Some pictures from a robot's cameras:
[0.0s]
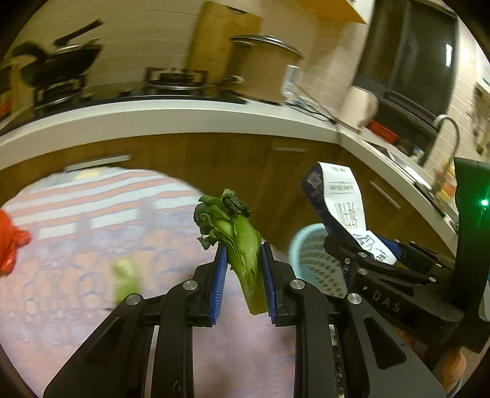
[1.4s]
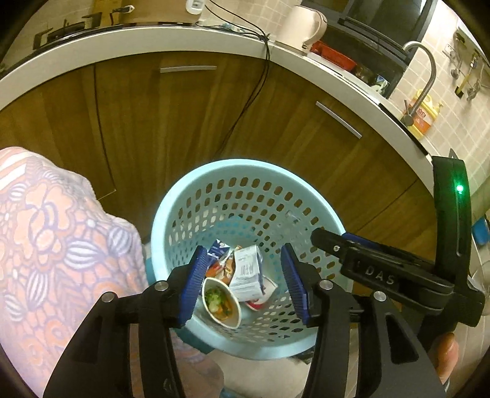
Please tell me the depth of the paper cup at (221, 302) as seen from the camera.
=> 30.0cm.
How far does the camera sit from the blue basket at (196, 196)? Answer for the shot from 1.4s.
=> 26.3cm.
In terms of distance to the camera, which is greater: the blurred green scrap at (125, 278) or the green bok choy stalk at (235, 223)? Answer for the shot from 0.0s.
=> The blurred green scrap.
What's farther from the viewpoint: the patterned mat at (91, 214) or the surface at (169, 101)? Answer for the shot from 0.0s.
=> The surface at (169, 101).
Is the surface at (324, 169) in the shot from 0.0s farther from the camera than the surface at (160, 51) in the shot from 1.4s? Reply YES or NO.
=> NO.
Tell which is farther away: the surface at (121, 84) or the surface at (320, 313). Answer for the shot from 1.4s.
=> The surface at (121, 84).
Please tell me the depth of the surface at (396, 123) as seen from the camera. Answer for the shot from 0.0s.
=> 80.2cm.
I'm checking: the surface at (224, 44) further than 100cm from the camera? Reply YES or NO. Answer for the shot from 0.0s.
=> NO.
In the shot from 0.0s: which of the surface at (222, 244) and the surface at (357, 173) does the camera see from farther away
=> The surface at (357, 173).
